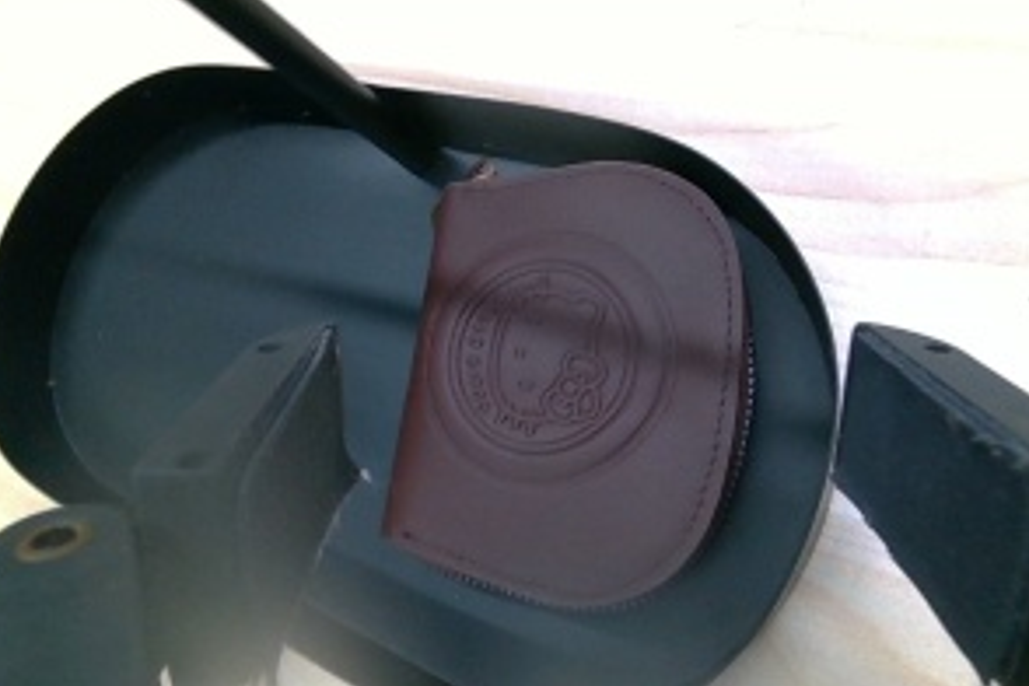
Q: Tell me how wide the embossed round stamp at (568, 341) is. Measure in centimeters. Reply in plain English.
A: From the image, the width of the embossed round stamp at (568, 341) is estimated at 4.6 centimeters.
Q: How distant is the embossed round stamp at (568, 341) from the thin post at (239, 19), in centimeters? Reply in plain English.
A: Between the thin post at (239, 19) and the embossed round stamp at (568, 341), the distance is 10.6 centimeters.
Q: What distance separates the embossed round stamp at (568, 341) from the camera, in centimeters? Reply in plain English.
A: The embossed round stamp at (568, 341) sits 18.2 centimeters from the camera.
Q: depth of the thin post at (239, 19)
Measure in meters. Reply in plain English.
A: The camera is separated from the thin post at (239, 19) by 0.173 meters.
